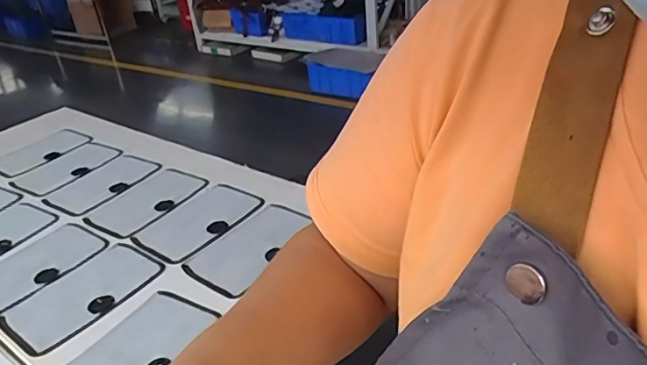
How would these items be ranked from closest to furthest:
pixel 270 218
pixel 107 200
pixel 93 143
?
pixel 270 218 → pixel 107 200 → pixel 93 143

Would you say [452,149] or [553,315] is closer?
[553,315]

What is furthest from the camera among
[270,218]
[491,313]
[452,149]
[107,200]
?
[107,200]

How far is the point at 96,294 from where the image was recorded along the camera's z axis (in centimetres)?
78.6

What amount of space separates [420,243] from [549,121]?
0.082 metres

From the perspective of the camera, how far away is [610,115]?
17.7cm

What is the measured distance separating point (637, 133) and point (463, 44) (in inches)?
3.22

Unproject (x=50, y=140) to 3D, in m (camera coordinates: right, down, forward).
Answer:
(-0.663, -0.101, 1.243)

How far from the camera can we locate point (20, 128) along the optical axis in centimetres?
131.0

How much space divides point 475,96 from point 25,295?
2.666 ft

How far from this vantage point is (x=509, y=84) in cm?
21.0

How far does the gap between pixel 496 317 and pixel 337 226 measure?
5.49 inches

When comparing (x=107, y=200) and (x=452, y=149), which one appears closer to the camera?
(x=452, y=149)

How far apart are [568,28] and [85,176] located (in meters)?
1.080

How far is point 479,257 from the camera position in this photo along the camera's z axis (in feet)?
0.626

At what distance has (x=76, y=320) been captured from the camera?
29.07 inches

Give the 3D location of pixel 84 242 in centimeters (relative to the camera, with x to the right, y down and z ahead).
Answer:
(-41.5, 10.4, 88.9)

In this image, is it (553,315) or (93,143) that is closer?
(553,315)

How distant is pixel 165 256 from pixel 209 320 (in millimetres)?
176

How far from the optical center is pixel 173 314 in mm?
723

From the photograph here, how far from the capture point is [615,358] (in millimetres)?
149

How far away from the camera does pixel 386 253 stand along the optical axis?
308 millimetres

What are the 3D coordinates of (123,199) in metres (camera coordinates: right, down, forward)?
(-0.397, 0.034, 1.014)
